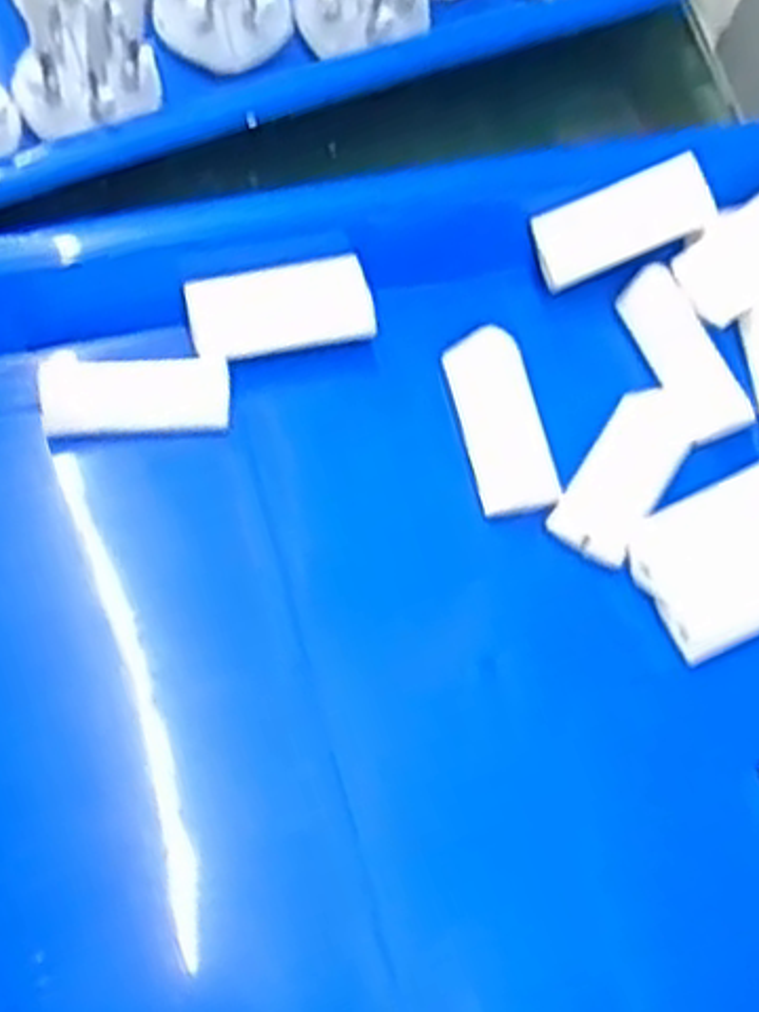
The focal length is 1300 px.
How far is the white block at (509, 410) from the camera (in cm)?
33.2
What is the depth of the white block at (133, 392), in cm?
32.3
